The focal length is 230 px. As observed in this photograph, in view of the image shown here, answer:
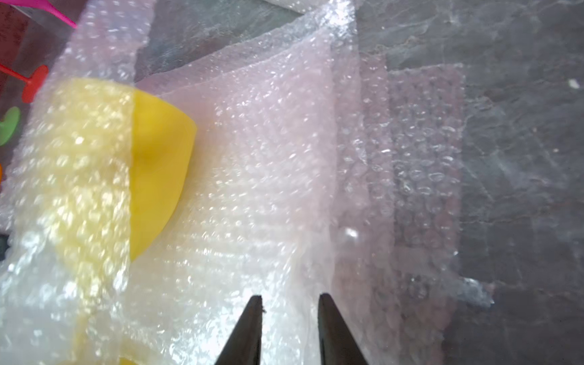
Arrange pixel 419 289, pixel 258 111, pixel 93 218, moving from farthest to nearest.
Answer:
pixel 258 111, pixel 419 289, pixel 93 218

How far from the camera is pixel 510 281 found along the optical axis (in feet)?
0.405

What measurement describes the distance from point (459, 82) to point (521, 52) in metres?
0.041

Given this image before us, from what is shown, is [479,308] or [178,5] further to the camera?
[178,5]

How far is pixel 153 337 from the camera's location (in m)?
0.169

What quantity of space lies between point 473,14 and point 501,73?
4.9 centimetres

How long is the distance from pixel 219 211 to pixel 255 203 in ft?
0.095

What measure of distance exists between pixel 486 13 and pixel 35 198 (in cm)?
29.1

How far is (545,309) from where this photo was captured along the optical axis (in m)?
0.117

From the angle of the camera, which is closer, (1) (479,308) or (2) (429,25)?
(1) (479,308)

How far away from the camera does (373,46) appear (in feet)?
0.599

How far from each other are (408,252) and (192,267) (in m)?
0.147

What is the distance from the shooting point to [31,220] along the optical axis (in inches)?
4.15

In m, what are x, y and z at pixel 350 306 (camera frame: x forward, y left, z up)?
(0.143, -0.036, -0.072)

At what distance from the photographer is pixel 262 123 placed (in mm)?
158

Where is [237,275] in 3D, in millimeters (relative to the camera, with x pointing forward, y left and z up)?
(155, 38, -60)

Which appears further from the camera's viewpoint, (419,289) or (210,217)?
(210,217)

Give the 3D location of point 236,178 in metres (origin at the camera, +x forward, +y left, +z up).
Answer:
(0.157, 0.039, 0.002)

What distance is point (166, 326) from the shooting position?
0.548ft

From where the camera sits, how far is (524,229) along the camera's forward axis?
0.127m

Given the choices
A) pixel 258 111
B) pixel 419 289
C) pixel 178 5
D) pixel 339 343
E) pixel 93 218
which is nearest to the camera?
pixel 339 343

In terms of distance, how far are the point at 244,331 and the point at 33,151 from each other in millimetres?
133

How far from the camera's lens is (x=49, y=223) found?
0.349 ft
